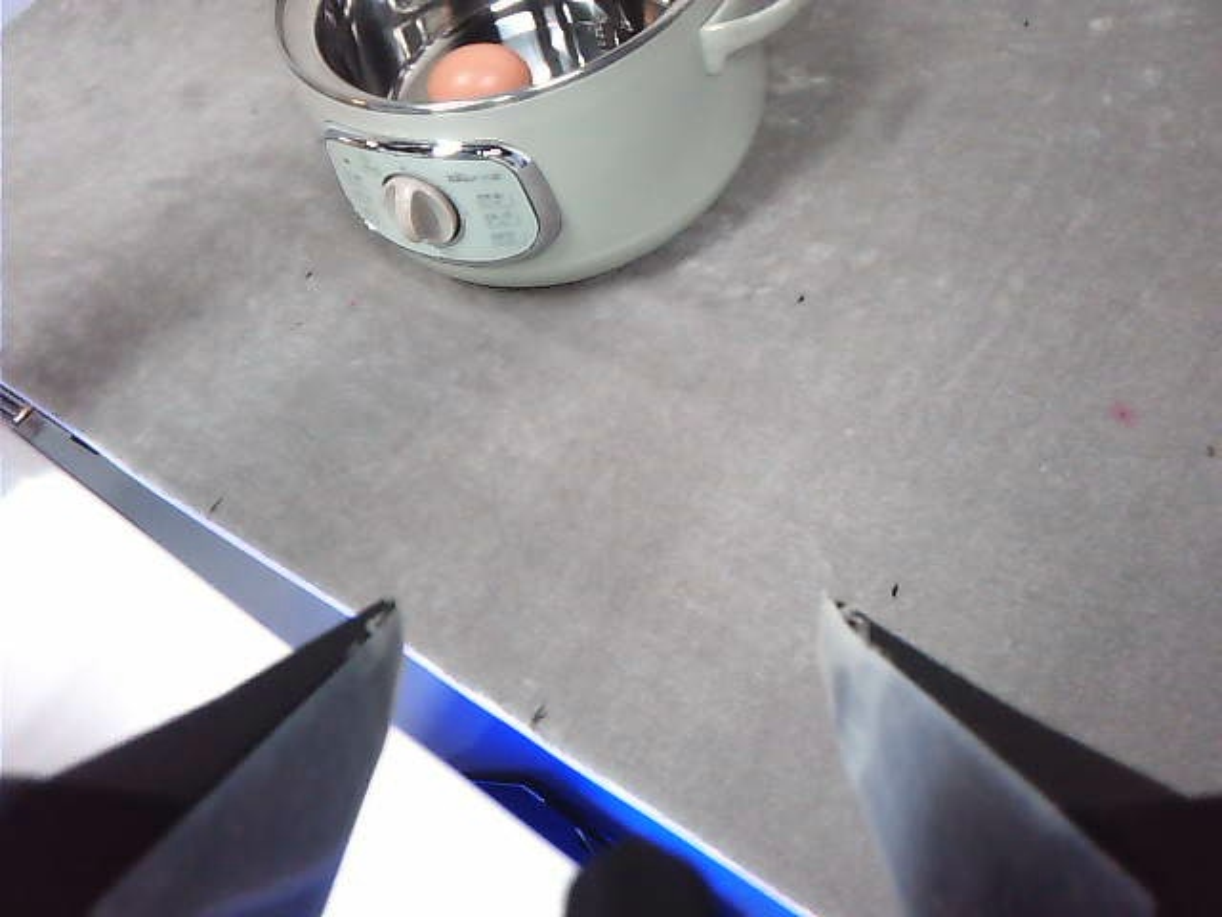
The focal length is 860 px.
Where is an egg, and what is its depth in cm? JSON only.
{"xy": [480, 73], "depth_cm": 45.6}
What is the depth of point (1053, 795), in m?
0.08
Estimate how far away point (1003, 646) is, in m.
0.34
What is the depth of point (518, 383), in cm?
45.6
